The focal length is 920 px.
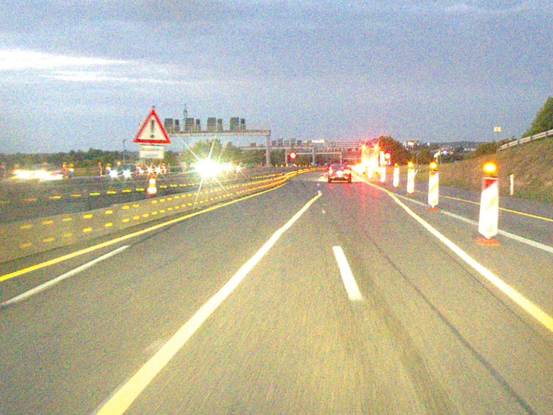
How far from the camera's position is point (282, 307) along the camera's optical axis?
9.70m

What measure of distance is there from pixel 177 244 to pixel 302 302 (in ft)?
24.2

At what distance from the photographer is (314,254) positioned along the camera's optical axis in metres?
15.2

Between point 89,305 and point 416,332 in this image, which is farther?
point 89,305

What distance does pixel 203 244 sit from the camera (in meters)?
17.0

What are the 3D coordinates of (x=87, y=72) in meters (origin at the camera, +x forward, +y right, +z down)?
(27.37, -5.52, -3.80)

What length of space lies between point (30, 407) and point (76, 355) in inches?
61.2

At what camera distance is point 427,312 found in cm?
938

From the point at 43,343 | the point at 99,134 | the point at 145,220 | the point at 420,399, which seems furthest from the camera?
the point at 99,134

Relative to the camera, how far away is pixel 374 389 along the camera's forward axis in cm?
639

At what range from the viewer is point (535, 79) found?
17390 mm

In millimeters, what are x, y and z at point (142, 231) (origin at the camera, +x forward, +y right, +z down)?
(19921, -2831, 490)

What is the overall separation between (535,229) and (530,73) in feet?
15.7

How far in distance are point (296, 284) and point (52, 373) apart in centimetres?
504

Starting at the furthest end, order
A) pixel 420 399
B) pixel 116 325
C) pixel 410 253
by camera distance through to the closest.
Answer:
pixel 410 253 → pixel 116 325 → pixel 420 399

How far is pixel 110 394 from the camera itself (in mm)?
6216

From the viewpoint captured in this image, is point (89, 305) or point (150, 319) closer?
point (150, 319)

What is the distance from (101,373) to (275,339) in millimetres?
1707

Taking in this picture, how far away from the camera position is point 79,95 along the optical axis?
27334 millimetres

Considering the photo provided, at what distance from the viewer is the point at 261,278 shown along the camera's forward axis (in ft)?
39.6

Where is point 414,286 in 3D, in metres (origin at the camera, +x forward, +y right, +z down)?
(11.20, 1.69, 0.93)

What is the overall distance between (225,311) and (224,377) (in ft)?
9.27

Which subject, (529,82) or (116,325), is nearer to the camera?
(116,325)
